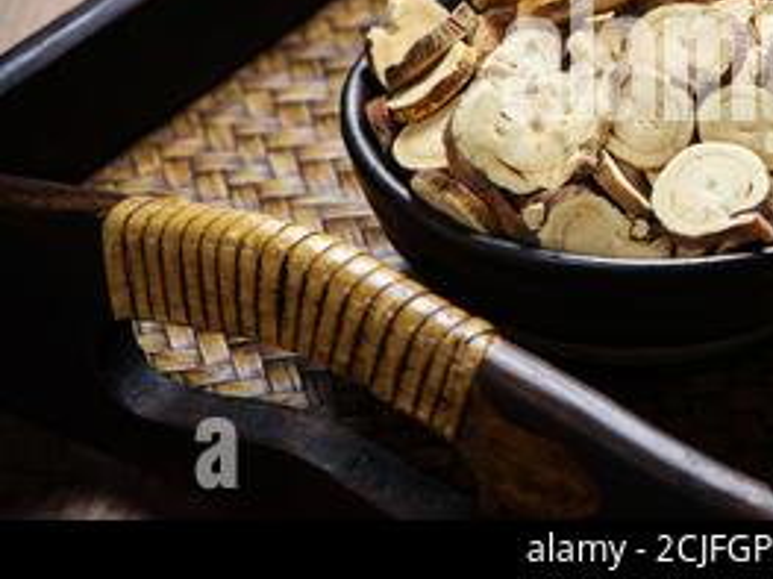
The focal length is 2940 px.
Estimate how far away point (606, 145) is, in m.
0.680
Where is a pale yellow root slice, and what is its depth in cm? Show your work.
Location: (524, 130)
Edge pixels: (451, 119), (598, 142)
Size in pixels = √((598 - 451)² + (142 - 119)²) = 149 px
True size ≈ 3.4 cm
Depth = focal length · true size / size in pixels = 2940 · 3.4 / 149 = 67.1 cm
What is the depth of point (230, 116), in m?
0.797
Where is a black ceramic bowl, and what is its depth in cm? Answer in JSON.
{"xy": [624, 283], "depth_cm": 66.3}
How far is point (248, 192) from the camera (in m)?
0.769
